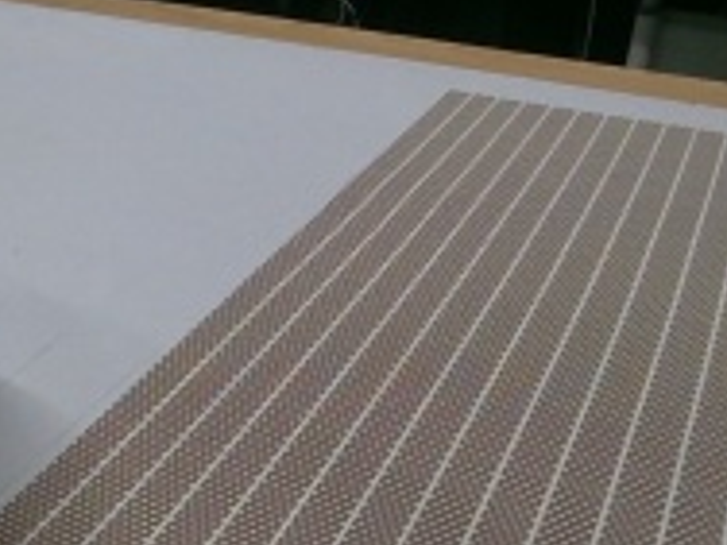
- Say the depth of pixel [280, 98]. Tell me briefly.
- Estimated at 41.5 centimetres.
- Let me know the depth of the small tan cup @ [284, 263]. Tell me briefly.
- I can't spot any small tan cup.
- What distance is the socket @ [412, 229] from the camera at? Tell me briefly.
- I don't see any socket in this image.
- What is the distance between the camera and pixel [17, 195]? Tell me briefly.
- Roughly 32.8 centimetres from the viewpoint.
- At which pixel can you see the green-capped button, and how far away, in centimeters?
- I can't tell, because I don't see any green-capped button.
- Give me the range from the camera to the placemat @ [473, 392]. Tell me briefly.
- The camera is 23.2 centimetres from the placemat @ [473, 392].
